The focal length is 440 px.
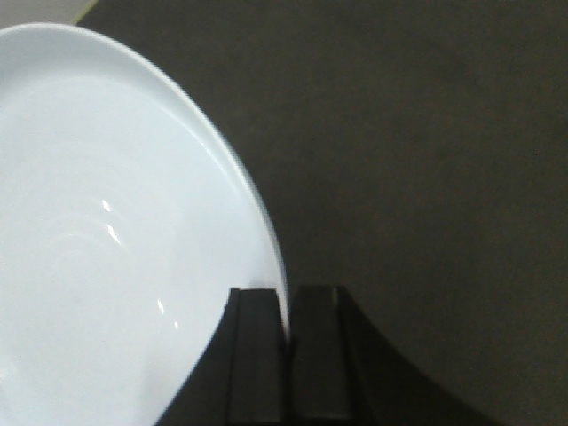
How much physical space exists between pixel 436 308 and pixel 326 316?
1.015 ft

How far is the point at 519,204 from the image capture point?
40.8 cm

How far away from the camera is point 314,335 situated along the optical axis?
0.310 ft

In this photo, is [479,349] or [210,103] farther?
[210,103]

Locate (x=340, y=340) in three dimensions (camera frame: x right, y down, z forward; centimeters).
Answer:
(1.2, 3.0, 9.2)

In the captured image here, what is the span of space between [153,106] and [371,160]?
34.4 centimetres

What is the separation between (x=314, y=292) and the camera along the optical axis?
10.8 cm

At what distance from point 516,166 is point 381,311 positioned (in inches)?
7.68

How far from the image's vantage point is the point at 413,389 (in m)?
0.07

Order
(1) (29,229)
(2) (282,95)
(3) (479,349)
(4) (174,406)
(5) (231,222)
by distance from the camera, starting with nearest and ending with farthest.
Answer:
(4) (174,406) → (5) (231,222) → (1) (29,229) → (3) (479,349) → (2) (282,95)

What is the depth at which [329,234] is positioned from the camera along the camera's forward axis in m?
0.43

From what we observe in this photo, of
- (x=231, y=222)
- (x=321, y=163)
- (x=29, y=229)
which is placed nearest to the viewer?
(x=231, y=222)

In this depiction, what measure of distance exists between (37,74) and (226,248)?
0.09 m

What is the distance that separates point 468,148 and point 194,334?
382 mm

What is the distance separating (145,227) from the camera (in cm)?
15.5

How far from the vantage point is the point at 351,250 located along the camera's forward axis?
41.6 cm

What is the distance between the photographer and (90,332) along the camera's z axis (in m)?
0.16

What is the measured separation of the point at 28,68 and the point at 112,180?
50 mm

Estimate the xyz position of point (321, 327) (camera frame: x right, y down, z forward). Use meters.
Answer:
(0.008, 0.028, 0.096)

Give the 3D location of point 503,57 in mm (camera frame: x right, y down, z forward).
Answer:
(246, -158, 496)

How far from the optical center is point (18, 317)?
0.561 feet

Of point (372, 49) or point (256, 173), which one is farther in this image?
point (372, 49)

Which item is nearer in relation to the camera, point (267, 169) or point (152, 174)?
point (152, 174)
